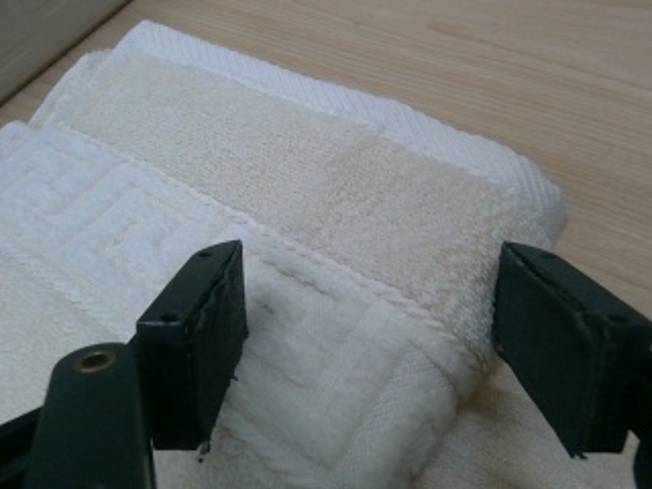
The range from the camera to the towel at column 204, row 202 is 122 mm.
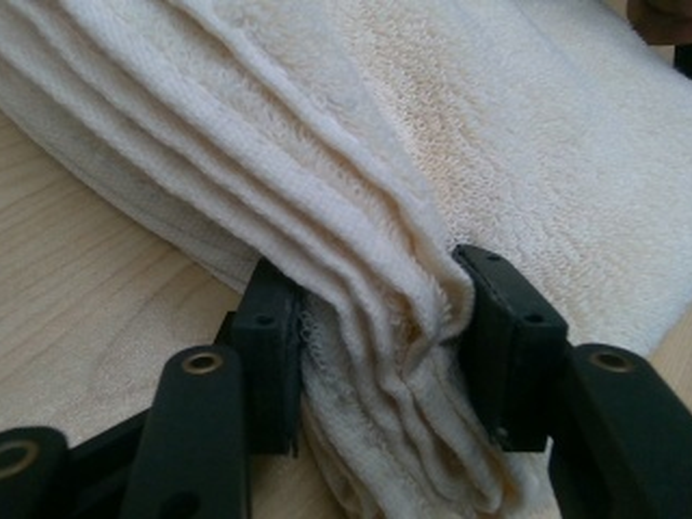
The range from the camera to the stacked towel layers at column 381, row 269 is 79 mm.
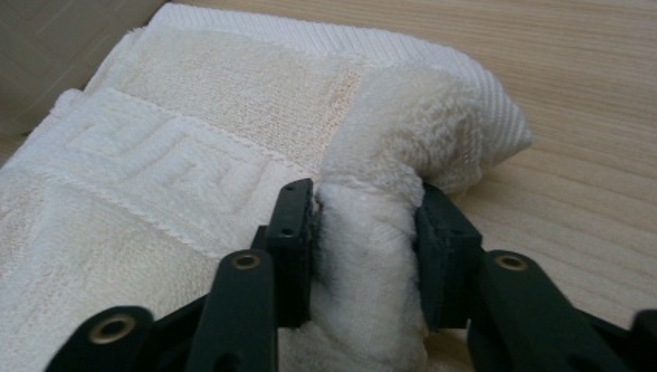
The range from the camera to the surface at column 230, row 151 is 101 mm.
